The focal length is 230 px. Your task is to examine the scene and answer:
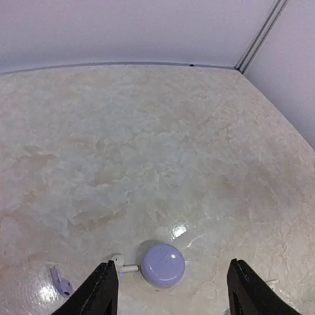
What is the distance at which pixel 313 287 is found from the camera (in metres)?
0.276

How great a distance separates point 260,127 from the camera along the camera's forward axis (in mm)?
521

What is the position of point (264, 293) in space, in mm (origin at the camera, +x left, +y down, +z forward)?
(-35, 45, 62)

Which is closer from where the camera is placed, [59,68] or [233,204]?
[233,204]

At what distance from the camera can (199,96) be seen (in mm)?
510

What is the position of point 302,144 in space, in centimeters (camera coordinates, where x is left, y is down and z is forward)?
(-40.1, -3.6, 55.5)

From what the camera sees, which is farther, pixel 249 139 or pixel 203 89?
pixel 203 89

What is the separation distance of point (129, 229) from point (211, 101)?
1.204 feet

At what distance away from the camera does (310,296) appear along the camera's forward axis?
263 mm

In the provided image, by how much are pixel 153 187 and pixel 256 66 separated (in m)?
0.668

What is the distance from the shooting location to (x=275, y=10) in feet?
1.943

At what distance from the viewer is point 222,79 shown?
2.042ft

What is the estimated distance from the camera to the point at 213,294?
0.778 feet

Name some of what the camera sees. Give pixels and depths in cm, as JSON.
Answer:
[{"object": "closed purple case", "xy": [163, 264], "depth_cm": 22.6}]

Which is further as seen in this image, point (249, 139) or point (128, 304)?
point (249, 139)

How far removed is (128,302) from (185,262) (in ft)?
0.274

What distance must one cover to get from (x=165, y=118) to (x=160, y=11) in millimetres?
273

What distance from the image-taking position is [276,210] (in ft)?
1.181
